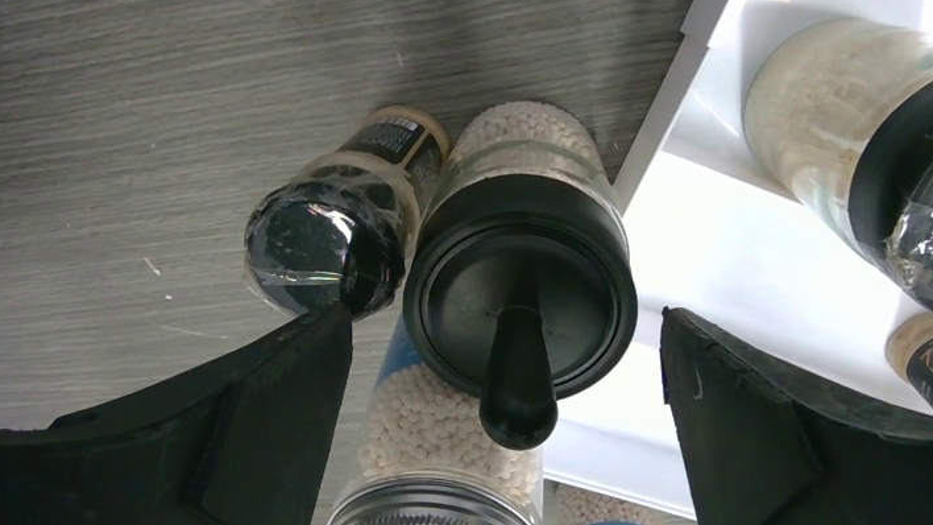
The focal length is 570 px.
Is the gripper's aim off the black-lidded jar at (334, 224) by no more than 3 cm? no
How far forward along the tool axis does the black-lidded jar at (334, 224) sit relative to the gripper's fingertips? about 1.2 cm
